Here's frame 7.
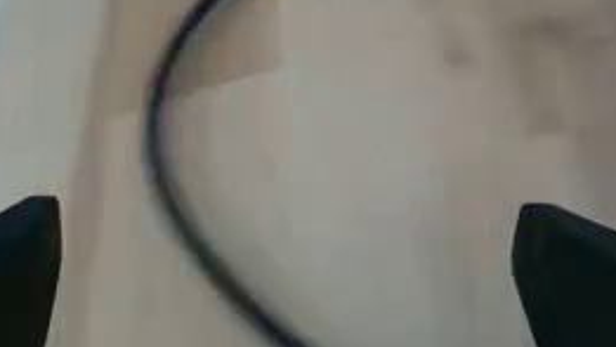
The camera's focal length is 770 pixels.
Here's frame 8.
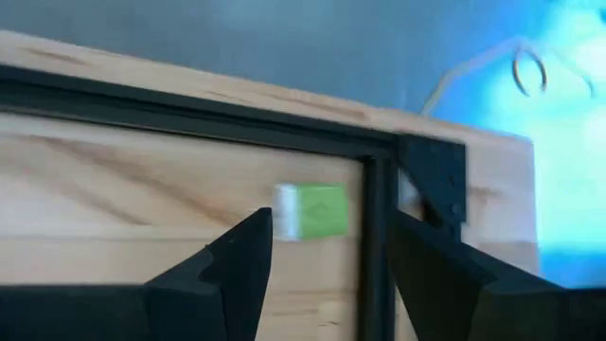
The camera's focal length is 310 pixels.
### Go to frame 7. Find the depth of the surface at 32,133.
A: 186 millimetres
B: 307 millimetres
A: 186 millimetres

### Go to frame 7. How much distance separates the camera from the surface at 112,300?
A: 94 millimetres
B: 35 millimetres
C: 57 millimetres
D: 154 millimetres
D: 154 millimetres

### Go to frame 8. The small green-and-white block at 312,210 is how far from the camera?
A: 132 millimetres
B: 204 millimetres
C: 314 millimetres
B: 204 millimetres

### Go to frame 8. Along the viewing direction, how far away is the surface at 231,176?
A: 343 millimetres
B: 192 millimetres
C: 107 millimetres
B: 192 millimetres

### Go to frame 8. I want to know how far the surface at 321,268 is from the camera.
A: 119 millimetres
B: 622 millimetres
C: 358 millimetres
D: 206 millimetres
D: 206 millimetres

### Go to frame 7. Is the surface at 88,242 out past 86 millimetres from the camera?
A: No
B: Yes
B: Yes

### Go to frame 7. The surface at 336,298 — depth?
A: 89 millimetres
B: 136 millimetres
B: 136 millimetres

